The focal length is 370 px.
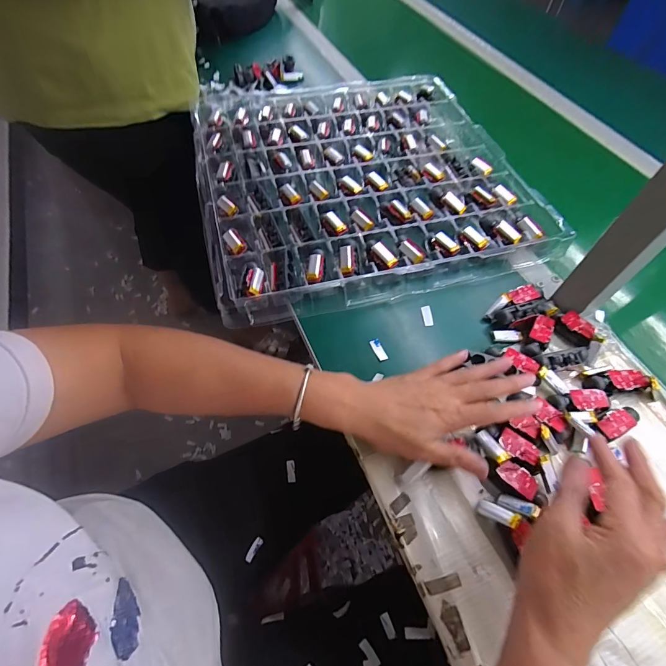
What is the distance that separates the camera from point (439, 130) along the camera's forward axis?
621 mm

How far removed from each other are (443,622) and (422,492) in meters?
0.095

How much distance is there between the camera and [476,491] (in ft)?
1.131

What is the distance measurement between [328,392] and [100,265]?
1.436 m

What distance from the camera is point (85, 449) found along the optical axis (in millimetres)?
1044

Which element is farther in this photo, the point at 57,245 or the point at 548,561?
the point at 57,245

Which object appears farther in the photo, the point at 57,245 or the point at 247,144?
the point at 57,245

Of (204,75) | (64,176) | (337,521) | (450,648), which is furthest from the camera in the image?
(64,176)

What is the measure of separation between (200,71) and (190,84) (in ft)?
0.483

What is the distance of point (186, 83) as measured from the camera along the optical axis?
620mm

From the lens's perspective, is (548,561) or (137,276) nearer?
(548,561)

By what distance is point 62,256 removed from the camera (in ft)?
4.566

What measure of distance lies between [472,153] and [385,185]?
17.1 cm

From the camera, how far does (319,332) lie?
1.425 feet

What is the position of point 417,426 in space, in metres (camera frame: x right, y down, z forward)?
(0.074, 0.082, 0.321)

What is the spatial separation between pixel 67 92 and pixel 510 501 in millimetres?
806

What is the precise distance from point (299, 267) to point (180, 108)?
406 mm

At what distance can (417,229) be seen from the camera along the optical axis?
49.7 centimetres

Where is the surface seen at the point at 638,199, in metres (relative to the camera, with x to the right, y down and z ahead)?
(0.278, -0.122, 0.337)

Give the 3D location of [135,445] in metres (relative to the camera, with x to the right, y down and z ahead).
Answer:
(-0.579, 0.330, 1.083)

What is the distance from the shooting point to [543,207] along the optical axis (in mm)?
512

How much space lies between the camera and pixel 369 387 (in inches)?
13.61

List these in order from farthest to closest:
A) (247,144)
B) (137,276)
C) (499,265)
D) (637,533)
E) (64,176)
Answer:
(64,176), (137,276), (247,144), (499,265), (637,533)
